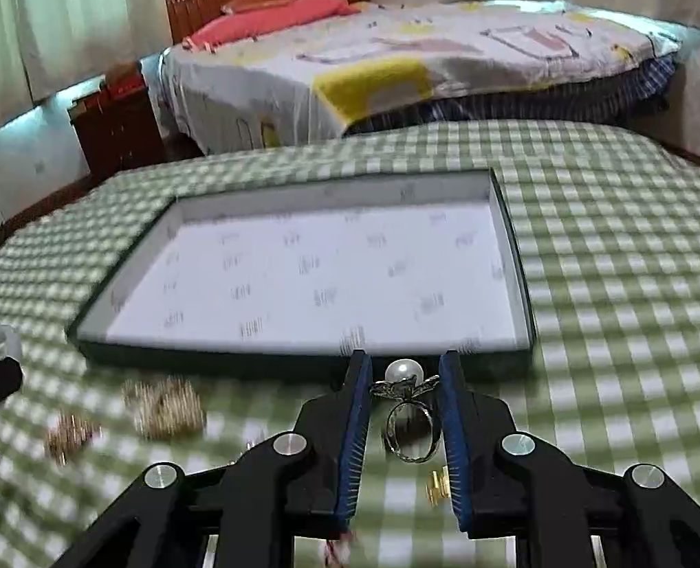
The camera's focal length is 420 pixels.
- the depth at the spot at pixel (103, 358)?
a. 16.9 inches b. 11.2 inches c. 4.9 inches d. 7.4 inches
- b
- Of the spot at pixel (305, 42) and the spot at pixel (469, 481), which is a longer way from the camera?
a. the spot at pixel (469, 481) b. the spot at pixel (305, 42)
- b
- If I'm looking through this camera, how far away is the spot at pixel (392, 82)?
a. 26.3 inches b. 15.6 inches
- a
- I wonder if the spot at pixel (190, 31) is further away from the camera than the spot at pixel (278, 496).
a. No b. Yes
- b
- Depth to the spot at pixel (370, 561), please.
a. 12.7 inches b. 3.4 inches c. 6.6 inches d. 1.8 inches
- c
